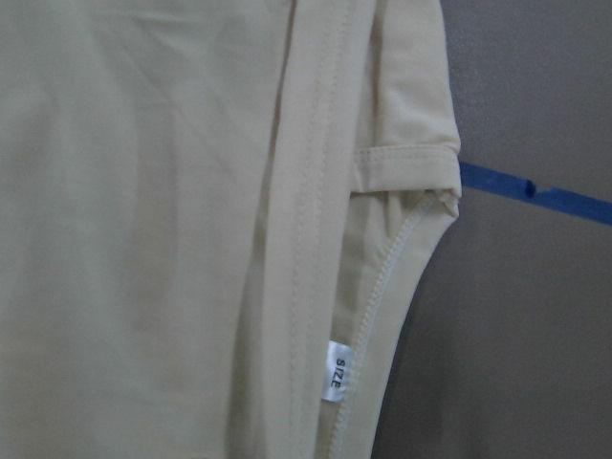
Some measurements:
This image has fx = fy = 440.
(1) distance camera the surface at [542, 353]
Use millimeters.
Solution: Approximately 178 millimeters.
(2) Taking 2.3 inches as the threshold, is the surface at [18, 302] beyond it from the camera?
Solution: Yes.
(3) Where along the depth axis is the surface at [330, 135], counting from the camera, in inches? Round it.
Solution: Approximately 7 inches.
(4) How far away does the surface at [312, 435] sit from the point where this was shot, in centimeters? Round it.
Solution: Approximately 16 centimeters.
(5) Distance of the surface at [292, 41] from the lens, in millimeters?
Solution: Approximately 175 millimeters.
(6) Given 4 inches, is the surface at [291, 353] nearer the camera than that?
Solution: No.
